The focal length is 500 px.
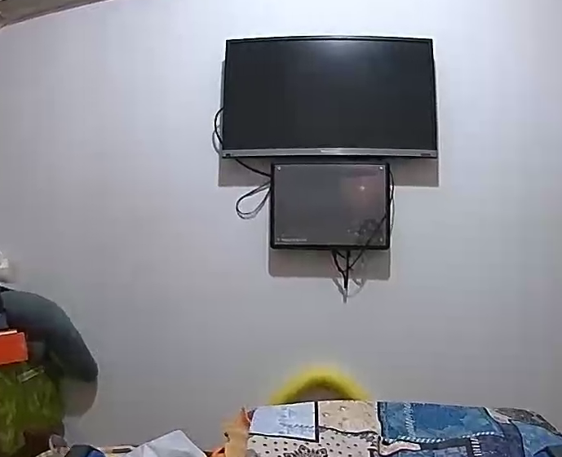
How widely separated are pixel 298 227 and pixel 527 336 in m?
0.911

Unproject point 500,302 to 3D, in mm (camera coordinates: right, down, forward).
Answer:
(773, 244, 1636)

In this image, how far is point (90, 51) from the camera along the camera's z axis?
72.24 inches

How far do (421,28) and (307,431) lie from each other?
4.839 feet

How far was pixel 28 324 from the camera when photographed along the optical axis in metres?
1.501

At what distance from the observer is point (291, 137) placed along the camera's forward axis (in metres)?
1.660

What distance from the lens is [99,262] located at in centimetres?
178.1

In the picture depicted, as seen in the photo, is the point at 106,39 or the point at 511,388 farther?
the point at 106,39

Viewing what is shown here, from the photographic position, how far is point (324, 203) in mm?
1637

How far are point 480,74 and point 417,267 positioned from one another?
0.753 metres

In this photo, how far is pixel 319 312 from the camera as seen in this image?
170.0 cm

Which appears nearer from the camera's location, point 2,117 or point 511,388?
point 511,388

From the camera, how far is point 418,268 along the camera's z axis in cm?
167.0

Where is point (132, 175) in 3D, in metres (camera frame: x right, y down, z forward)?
(-0.543, -0.203, 1.785)

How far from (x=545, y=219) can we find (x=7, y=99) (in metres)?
2.182

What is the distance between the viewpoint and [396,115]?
1.631 m

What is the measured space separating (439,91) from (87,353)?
1571 mm

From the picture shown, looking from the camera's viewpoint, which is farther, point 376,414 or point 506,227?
point 506,227

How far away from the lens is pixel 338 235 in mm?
1629

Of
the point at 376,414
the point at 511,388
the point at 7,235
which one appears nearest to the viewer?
the point at 376,414

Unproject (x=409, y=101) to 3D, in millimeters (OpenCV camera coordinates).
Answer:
(423, -440, 1630)

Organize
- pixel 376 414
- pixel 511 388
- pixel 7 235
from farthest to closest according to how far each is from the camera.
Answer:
pixel 7 235
pixel 511 388
pixel 376 414

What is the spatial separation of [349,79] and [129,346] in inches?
48.27
